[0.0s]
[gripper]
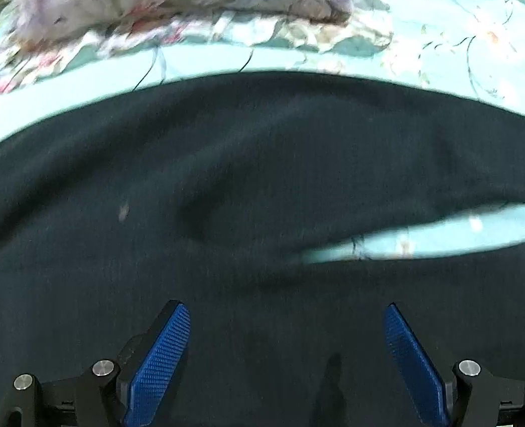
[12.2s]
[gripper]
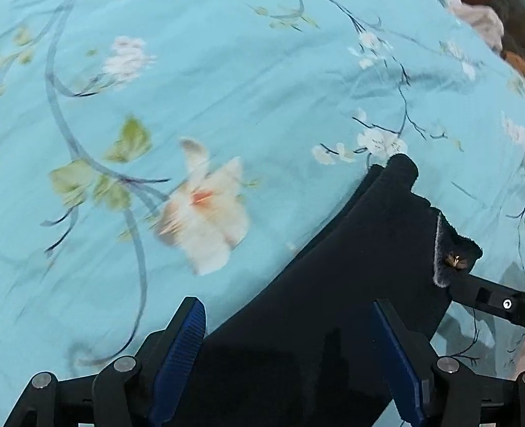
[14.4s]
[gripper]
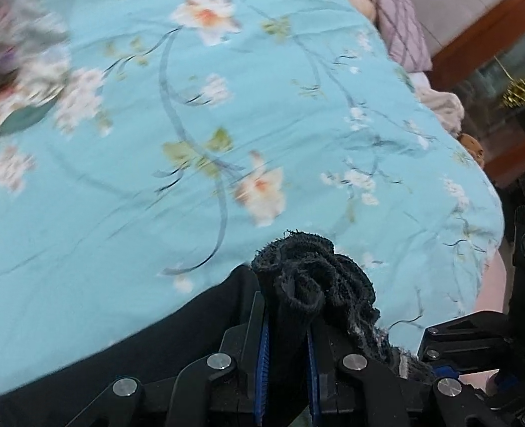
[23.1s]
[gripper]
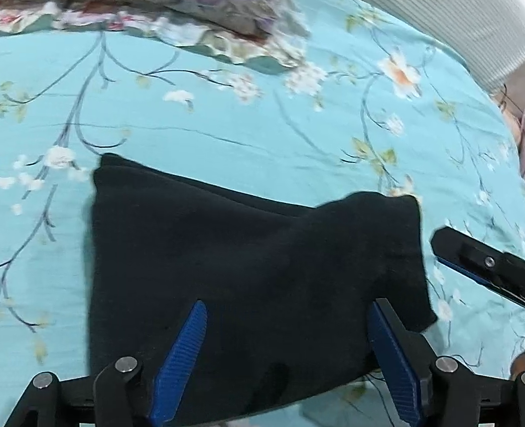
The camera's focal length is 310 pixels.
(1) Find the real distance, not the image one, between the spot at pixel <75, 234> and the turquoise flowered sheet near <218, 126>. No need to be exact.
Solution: 0.17 m
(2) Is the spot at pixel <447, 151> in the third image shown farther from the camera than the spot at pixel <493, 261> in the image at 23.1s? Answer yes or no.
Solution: yes
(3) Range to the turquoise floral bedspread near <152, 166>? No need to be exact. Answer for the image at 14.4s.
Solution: 0.26 m
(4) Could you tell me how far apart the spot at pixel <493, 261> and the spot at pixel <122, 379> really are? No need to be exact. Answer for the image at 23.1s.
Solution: 0.18 m
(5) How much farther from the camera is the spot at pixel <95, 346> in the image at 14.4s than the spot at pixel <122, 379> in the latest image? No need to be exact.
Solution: 0.11 m
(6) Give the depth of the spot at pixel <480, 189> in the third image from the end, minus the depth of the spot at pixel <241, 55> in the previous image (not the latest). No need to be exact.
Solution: -0.10 m
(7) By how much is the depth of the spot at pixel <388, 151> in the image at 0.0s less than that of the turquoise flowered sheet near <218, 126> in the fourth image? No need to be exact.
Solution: 0.08 m
